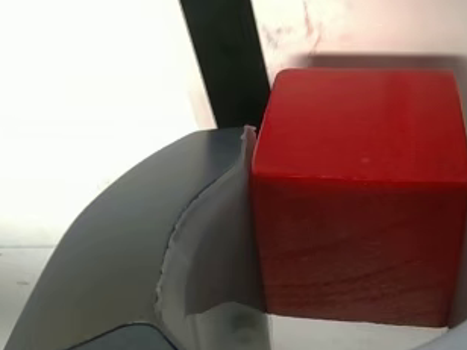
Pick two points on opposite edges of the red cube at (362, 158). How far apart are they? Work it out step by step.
Actual span: about 5.5 cm
Endpoints: (354, 320), (367, 69)
Apparent span = sqrt((367 - 354)^2 + (320 - 69)^2) = 251 px
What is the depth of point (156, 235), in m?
0.09
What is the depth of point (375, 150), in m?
0.11
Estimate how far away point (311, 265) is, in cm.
11.8
